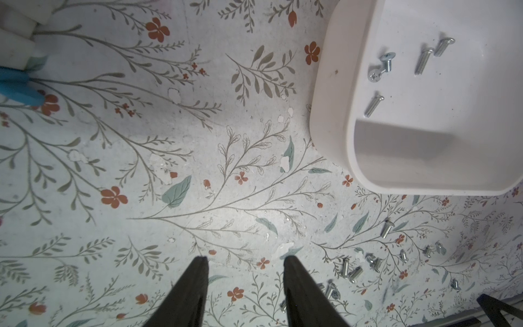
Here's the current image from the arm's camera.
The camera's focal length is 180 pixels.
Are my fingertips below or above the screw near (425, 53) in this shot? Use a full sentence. The fingertips appear below the screw near (425, 53) in the shot.
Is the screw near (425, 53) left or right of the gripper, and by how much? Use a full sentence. Relative to the jaws, the side-to-side position of the screw near (425, 53) is 0.177 m right.
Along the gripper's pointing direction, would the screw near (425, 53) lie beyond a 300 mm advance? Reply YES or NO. NO
